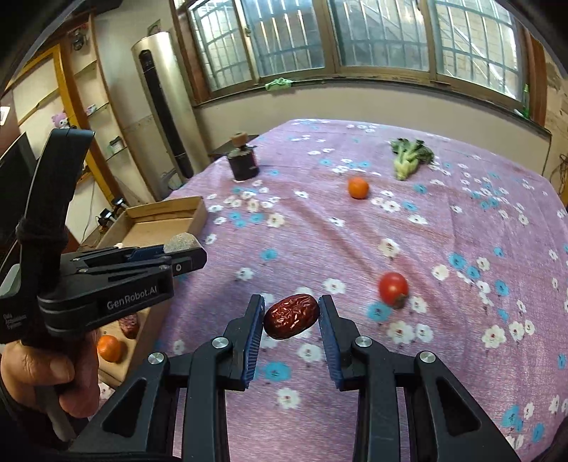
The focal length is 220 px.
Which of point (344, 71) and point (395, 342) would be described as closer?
point (395, 342)

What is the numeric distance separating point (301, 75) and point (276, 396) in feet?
5.425

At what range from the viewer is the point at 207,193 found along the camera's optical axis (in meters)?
0.414

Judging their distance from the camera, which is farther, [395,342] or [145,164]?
[145,164]

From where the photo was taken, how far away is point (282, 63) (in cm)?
125.0

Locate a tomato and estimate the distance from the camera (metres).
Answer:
[393,289], 0.174 metres

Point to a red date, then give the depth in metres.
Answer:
(291, 316), 0.109 metres

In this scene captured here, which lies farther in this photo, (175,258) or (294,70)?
(294,70)

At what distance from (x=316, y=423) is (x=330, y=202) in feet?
0.912

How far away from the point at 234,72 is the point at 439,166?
1.991 metres

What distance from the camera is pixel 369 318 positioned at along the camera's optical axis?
184 mm

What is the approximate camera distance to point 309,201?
0.320 m

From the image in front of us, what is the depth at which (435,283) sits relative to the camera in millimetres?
183

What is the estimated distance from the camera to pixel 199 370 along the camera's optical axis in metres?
0.061

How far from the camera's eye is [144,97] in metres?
1.343

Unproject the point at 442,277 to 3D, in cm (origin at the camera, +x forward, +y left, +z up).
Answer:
(18.7, -16.0, -3.4)

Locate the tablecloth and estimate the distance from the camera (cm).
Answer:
[461,231], 22.6 cm

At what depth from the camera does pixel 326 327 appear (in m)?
0.097

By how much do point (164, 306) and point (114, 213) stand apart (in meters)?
1.859

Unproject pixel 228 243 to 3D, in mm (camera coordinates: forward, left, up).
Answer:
(296, 85, 1)
